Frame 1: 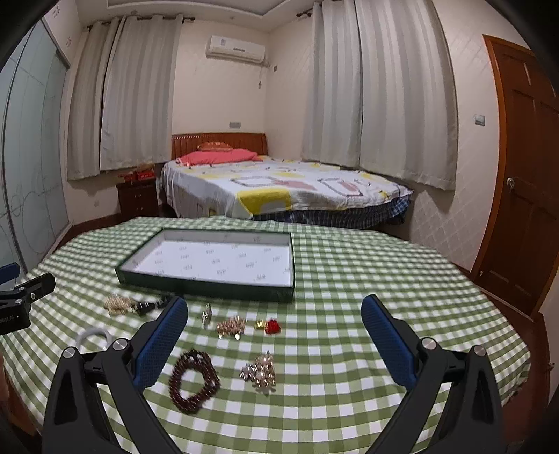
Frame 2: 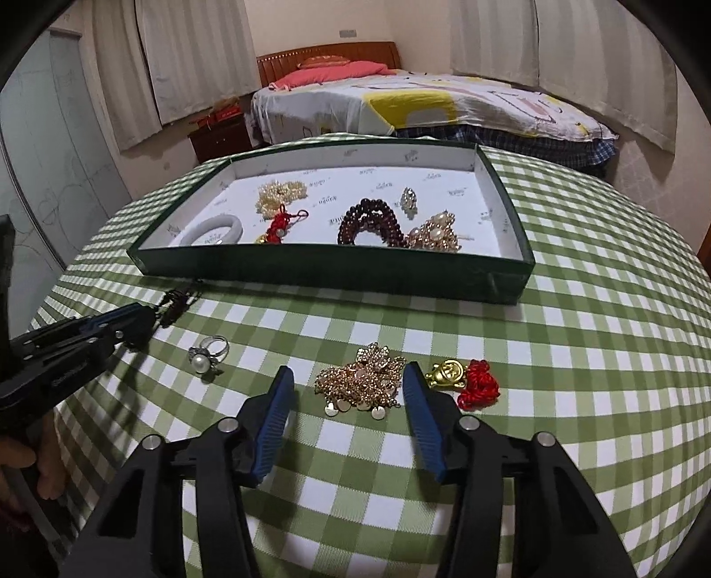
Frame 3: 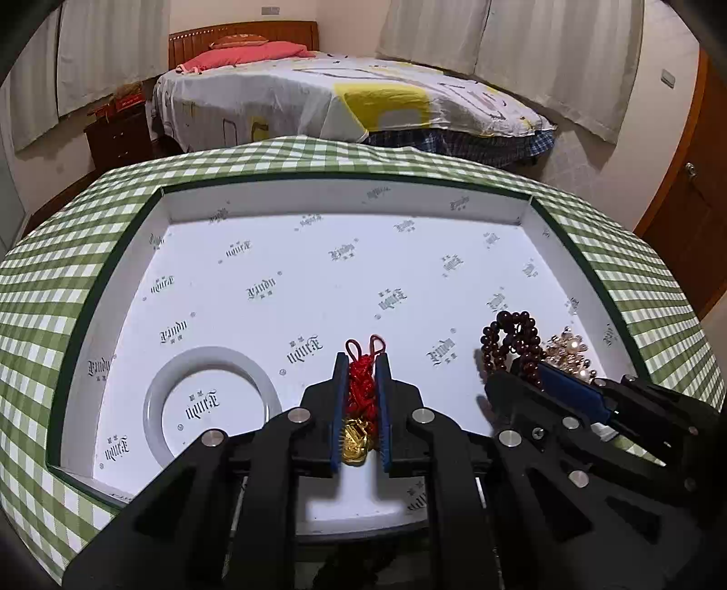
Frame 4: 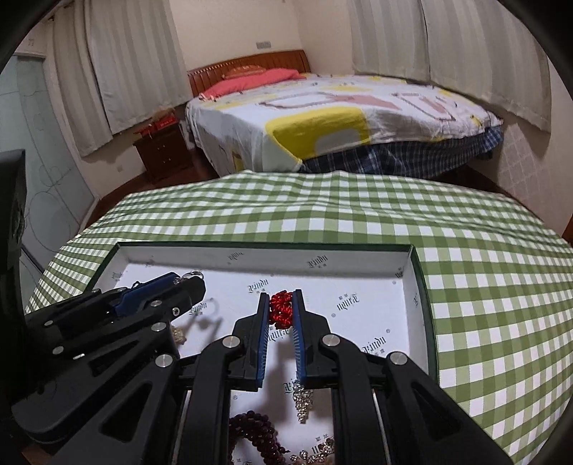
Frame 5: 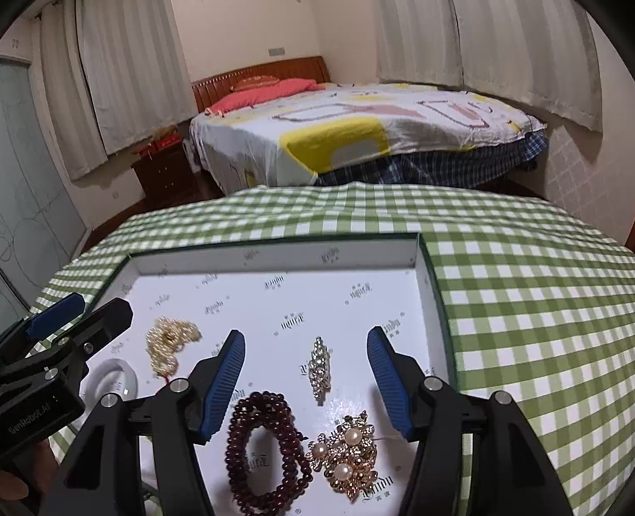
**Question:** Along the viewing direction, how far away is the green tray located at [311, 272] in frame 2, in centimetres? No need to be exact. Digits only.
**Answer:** 16

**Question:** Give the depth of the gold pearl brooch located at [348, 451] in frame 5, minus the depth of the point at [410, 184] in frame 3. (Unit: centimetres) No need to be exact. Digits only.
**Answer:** -11

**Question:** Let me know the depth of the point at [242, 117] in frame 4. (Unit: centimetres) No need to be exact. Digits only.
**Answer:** 43

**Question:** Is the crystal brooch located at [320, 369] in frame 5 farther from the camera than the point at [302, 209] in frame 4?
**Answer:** no

